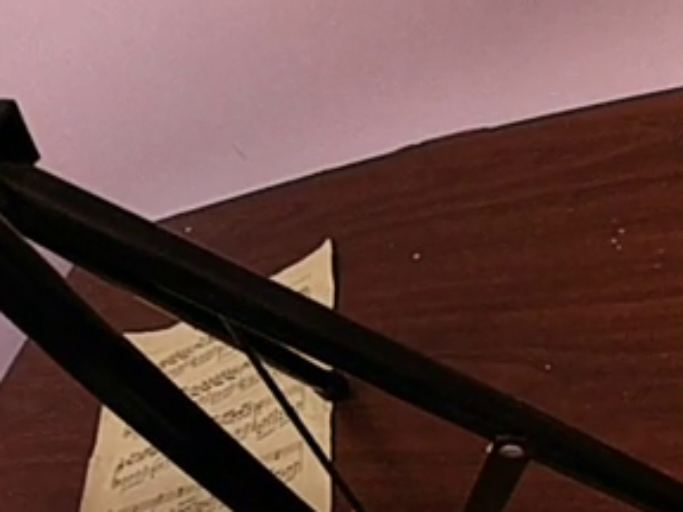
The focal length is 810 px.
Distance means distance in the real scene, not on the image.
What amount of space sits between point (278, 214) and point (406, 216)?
0.149 metres

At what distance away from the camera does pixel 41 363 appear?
75.6cm

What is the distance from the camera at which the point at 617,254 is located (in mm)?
437

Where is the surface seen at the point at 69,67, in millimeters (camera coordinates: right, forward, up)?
(-264, 746, 188)

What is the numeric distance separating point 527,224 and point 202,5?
0.328 meters

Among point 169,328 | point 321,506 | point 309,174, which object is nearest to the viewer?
point 321,506

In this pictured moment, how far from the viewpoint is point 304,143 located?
0.708 metres

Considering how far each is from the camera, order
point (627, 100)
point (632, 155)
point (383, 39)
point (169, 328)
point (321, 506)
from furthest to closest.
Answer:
point (169, 328) > point (383, 39) > point (627, 100) > point (632, 155) > point (321, 506)

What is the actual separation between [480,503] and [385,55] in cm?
44.9

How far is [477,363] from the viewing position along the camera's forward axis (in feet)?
1.429

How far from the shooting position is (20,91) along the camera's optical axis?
31.22 inches

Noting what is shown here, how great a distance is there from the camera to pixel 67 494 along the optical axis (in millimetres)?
570

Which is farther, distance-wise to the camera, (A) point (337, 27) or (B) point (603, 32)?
(A) point (337, 27)

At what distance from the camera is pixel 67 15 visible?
696 millimetres

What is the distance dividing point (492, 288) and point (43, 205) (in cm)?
34.0

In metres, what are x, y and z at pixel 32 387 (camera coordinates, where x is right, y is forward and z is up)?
(-0.300, 0.732, -0.120)

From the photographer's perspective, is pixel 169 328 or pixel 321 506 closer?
pixel 321 506

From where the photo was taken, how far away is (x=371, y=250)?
0.575 metres

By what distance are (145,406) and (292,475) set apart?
0.812 feet

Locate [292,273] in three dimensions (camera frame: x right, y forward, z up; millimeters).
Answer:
(-36, 607, -13)

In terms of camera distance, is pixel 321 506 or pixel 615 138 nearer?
pixel 321 506

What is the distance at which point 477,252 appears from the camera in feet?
1.657

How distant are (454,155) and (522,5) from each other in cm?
12.9
